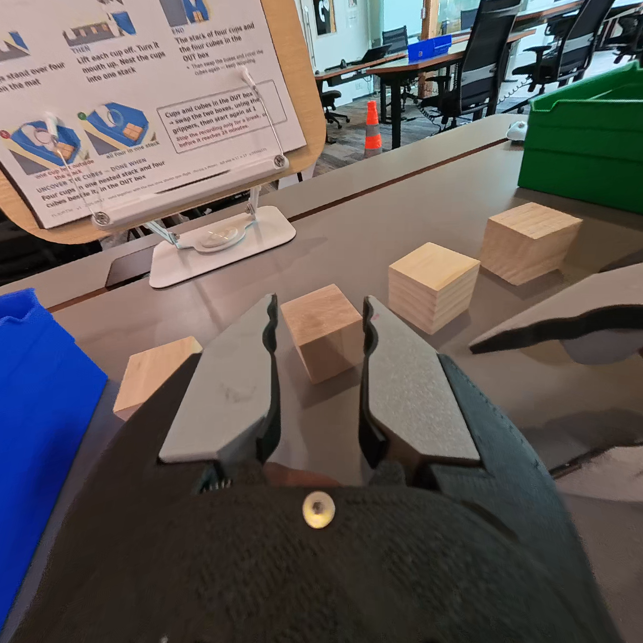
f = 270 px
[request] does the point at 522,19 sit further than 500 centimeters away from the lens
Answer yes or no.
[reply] No.
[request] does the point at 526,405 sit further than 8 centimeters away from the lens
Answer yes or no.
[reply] Yes.
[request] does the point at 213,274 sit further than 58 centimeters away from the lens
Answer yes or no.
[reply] No.
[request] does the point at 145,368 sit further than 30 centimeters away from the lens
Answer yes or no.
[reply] No.
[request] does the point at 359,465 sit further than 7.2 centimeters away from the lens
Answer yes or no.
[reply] Yes.
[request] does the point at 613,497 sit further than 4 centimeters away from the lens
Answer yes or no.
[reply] Yes.
